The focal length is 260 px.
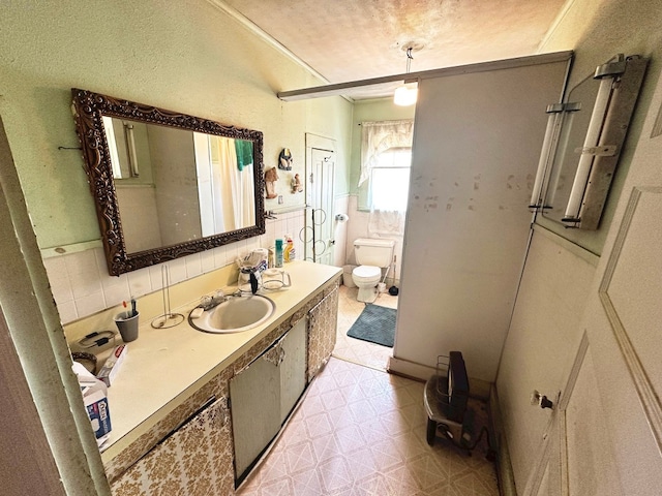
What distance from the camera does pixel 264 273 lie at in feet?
5.83

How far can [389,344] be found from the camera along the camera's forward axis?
239 cm

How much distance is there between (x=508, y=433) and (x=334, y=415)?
96 centimetres

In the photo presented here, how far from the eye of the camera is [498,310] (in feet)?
5.54

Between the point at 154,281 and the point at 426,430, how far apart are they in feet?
5.68

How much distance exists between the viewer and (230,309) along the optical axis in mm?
1497

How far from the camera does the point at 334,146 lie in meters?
2.89

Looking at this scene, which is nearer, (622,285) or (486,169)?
(622,285)

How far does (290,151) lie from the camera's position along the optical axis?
6.97 feet

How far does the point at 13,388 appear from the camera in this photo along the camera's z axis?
296mm

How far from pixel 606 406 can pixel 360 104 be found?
3.37m

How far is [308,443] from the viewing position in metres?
1.50

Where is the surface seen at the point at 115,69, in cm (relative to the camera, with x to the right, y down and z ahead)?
(-85, -70, 103)

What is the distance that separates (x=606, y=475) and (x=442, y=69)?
5.76 feet

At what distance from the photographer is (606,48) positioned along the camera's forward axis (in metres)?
0.96

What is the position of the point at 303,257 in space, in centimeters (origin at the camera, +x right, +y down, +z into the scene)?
(-27, 10, 255)

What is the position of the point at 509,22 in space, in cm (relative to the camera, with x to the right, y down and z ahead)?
(102, -129, 150)

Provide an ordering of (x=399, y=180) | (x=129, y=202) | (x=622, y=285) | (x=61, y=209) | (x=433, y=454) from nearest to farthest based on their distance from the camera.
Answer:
(x=622, y=285), (x=61, y=209), (x=129, y=202), (x=433, y=454), (x=399, y=180)

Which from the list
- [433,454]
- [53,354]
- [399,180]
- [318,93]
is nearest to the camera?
[53,354]

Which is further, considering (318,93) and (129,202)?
(318,93)

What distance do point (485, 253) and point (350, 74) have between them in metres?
1.93

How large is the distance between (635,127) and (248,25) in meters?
1.85

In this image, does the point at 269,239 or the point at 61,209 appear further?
the point at 269,239
